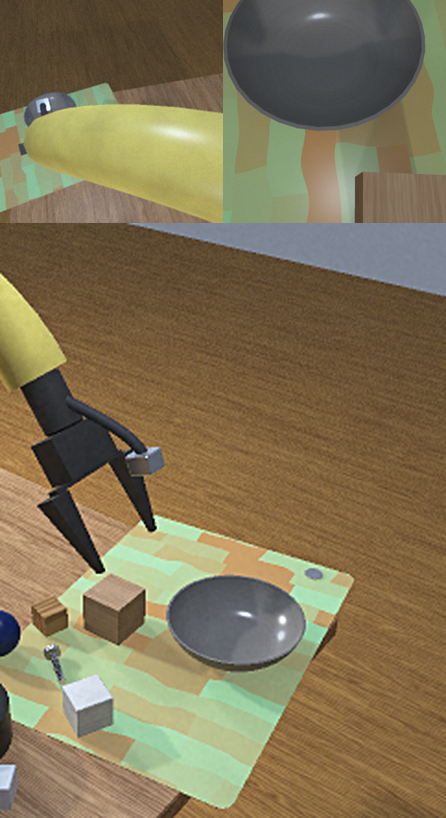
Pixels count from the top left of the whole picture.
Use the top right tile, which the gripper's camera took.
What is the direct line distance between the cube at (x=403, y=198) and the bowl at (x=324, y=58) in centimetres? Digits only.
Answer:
14.9
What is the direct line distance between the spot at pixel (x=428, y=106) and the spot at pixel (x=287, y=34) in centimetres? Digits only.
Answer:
15.8
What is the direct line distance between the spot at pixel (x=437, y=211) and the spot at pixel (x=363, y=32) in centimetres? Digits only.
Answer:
17.7
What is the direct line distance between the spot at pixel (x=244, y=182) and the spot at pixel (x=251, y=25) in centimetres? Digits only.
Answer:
14.4
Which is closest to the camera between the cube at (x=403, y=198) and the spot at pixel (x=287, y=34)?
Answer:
cube at (x=403, y=198)
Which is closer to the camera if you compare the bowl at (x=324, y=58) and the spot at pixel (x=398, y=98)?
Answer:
spot at pixel (x=398, y=98)
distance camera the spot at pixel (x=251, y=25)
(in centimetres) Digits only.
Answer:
21.4
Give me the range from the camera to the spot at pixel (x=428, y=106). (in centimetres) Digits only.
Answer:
21.8
